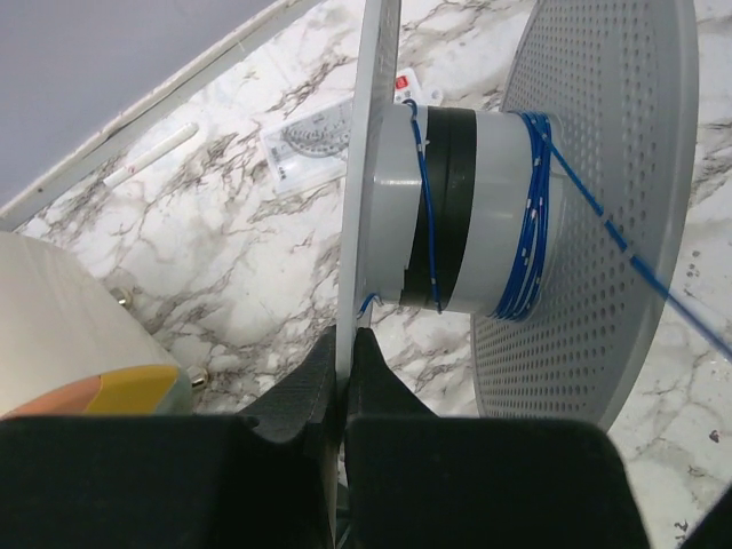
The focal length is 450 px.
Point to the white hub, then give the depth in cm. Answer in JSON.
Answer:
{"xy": [492, 217], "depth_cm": 14.7}

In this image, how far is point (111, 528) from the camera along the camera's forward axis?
2.8 centimetres

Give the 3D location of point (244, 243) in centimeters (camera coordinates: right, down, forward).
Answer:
(-13.3, -3.9, 47.4)

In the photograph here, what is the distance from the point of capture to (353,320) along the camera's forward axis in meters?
0.110

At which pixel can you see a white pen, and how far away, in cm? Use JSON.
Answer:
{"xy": [149, 158], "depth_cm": 50.3}

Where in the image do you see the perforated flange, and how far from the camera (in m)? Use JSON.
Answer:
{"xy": [606, 172], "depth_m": 0.116}

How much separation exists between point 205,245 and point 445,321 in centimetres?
26.7

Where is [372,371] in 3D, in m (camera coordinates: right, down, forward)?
(0.001, 0.021, 0.102)

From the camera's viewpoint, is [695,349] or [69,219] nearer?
[695,349]

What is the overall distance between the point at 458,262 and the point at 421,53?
38.2cm

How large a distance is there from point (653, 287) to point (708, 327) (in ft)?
1.218

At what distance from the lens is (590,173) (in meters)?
0.125

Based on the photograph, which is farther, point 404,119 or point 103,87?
point 103,87

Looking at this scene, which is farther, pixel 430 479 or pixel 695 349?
pixel 695 349

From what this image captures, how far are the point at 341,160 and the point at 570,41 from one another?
1.117 feet

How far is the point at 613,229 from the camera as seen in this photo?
11.2 cm

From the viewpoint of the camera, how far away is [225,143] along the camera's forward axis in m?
0.491

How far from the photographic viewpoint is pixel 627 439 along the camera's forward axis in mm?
386

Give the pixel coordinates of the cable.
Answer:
(645, 271)

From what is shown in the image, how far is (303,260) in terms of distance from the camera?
45.9 cm

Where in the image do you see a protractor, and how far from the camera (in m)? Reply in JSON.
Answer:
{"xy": [309, 137], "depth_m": 0.468}

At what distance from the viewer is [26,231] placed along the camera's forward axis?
52.9 centimetres
